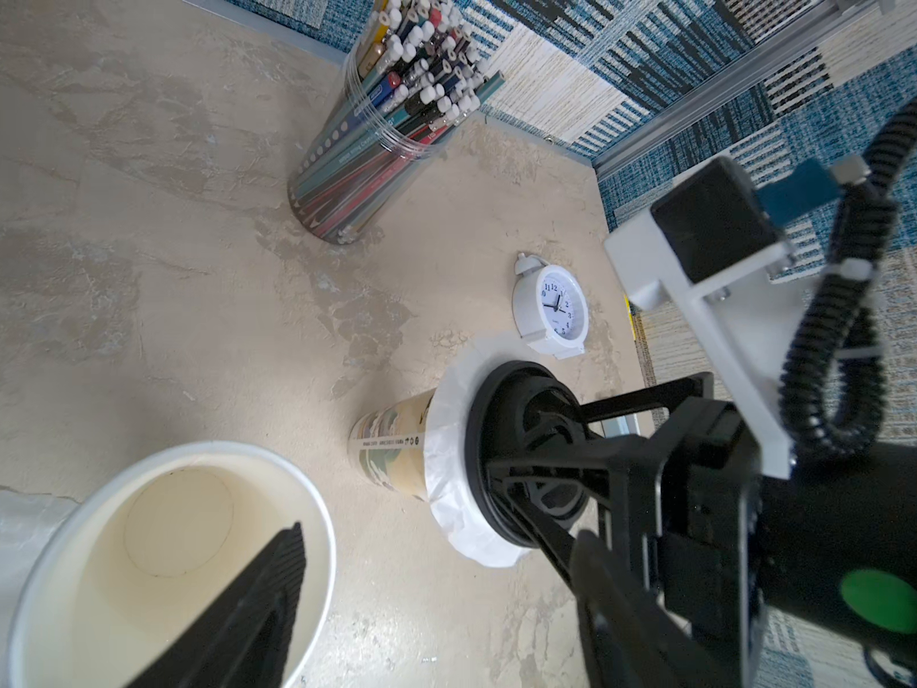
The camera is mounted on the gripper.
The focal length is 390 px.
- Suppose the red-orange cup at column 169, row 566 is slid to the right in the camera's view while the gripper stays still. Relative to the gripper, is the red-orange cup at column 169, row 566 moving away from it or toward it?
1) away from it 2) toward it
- 2
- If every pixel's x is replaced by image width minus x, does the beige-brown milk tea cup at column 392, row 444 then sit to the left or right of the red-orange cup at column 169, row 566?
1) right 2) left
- 2
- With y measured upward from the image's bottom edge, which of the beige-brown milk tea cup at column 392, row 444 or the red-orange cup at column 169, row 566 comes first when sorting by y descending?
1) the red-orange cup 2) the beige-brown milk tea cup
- 2
